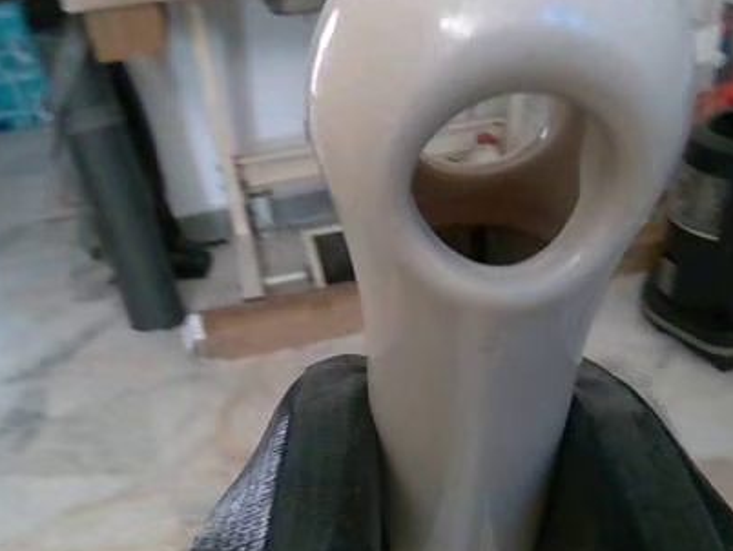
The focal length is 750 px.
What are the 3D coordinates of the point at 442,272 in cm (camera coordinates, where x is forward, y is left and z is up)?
(6.1, -0.6, 0.0)

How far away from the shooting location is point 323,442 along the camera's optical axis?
0.074m

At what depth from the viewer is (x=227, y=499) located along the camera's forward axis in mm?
71

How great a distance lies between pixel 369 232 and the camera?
0.063m

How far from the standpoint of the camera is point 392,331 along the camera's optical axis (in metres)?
0.066

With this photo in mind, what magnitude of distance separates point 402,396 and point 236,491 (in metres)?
0.019

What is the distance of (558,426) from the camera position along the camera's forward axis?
0.239 feet

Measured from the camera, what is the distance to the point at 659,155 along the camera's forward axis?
0.201ft

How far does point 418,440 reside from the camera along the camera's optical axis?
72 millimetres

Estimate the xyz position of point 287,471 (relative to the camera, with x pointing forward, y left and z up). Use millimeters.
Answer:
(71, 8, -19)

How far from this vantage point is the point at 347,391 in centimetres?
8.0

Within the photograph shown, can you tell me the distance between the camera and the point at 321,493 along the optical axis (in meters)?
0.068

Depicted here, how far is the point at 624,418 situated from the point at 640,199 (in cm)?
2.5

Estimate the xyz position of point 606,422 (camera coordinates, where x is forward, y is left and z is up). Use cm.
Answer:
(7.4, -2.5, -1.5)

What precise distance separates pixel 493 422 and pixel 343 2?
3.9 centimetres

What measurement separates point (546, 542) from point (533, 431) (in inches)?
0.68
